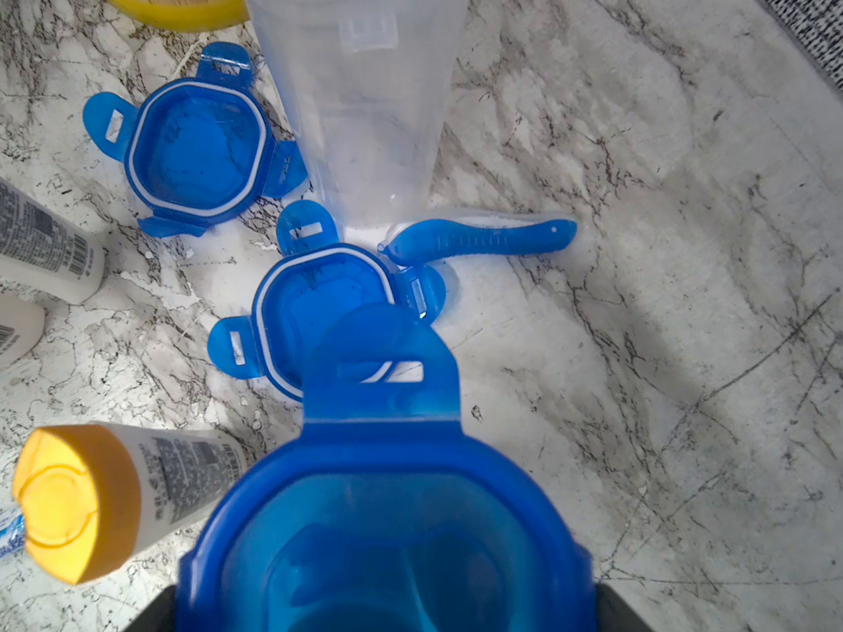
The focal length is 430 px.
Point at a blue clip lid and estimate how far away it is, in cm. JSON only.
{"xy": [197, 147], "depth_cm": 25.7}
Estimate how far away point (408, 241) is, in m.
0.235
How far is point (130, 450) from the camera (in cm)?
13.6
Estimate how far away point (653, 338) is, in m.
0.246
